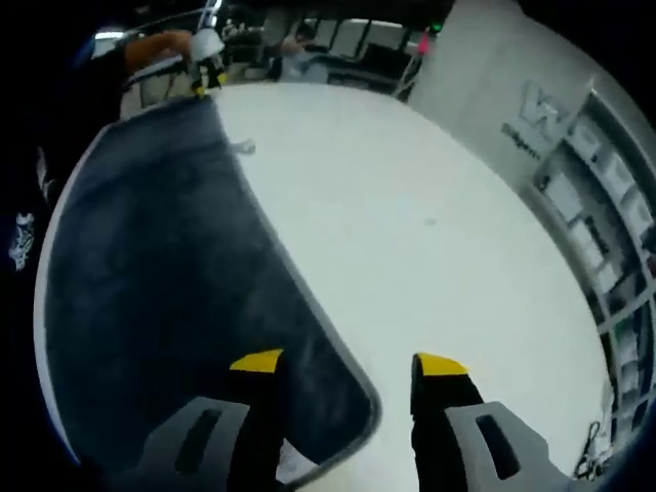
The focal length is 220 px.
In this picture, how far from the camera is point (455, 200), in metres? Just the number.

0.337

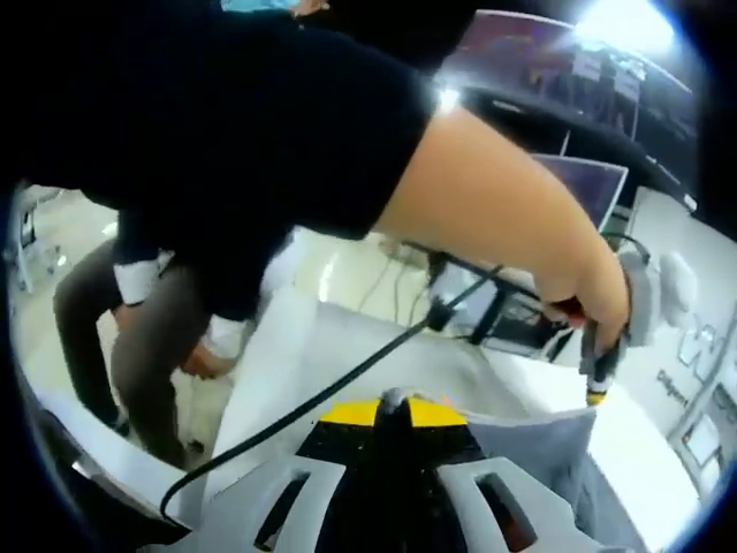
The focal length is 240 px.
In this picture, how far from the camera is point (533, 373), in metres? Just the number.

0.344

